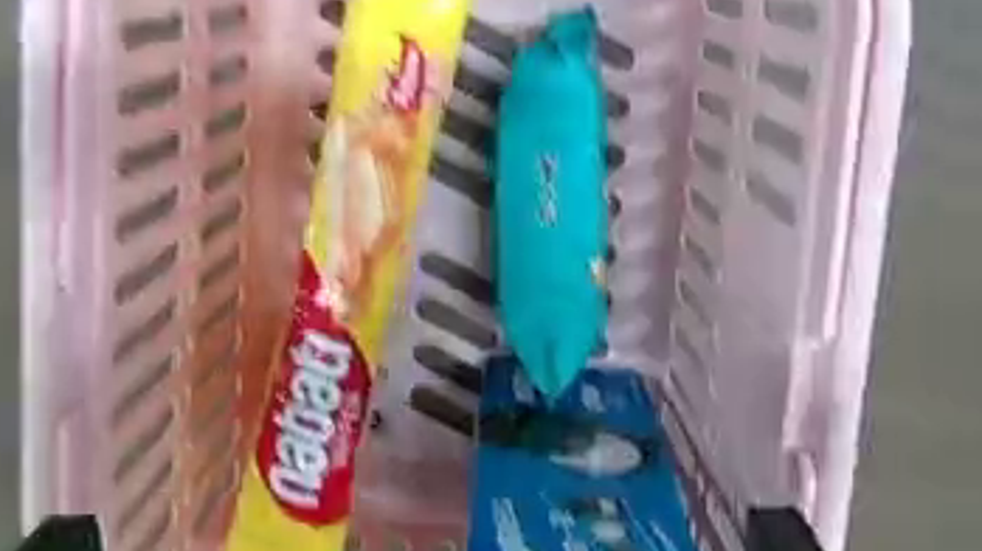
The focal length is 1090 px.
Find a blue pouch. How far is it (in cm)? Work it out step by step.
Pixel: (550, 119)
Endpoints: (551, 18), (551, 397)
Span in pixels = 397 - 18 = 379 px
True span ≈ 12.9 cm
Depth = focal length · true span / span in pixels = 1090 · 12.9 / 379 = 37.1 cm
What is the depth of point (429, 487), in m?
0.42
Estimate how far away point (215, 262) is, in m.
0.36
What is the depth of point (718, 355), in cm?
33.6
